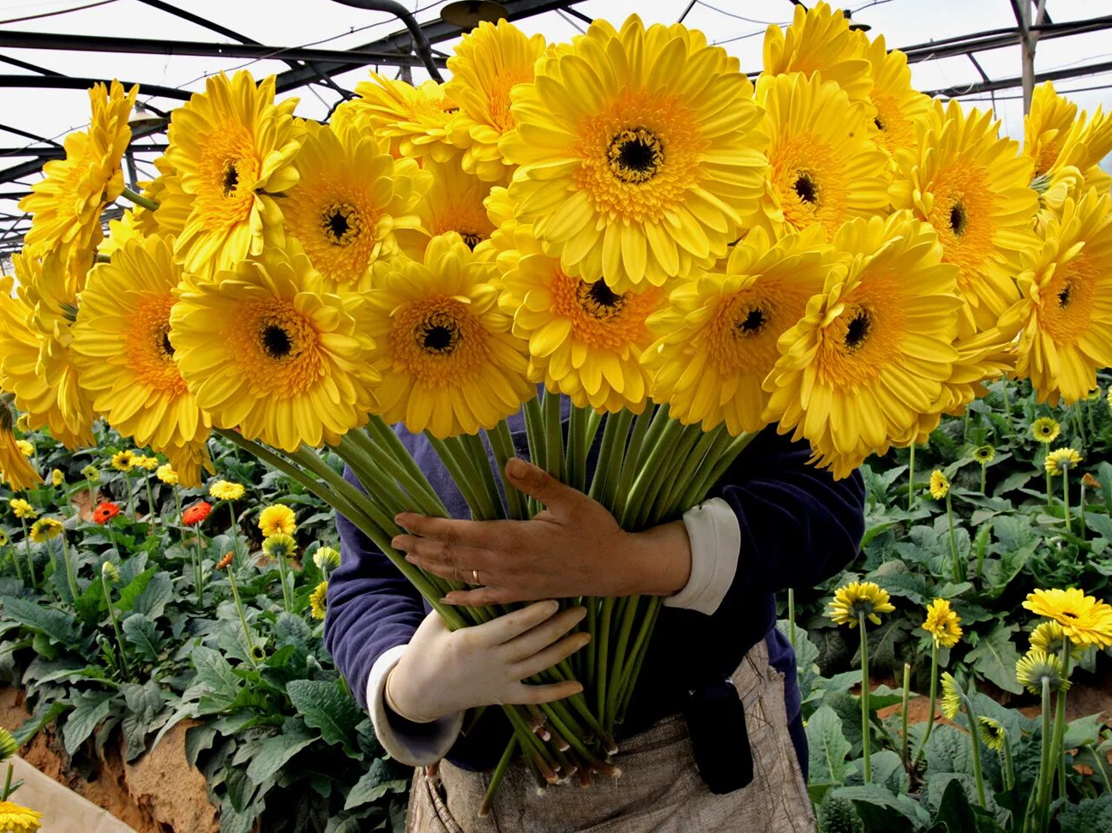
Of the sweater sleeve at (787,518) and the white work glove at (484,662), which sits deeper in the scene?
1) the white work glove 2) the sweater sleeve

2

Which is the closer of the two, the white shirt cuff at (708,556) or the purple fleece sweater at (707,644)?
1) the white shirt cuff 2) the purple fleece sweater

1

